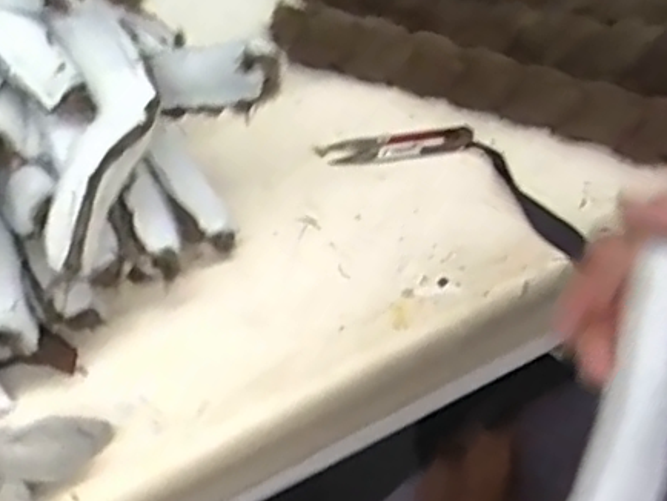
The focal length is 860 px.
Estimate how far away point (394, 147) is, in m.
0.584
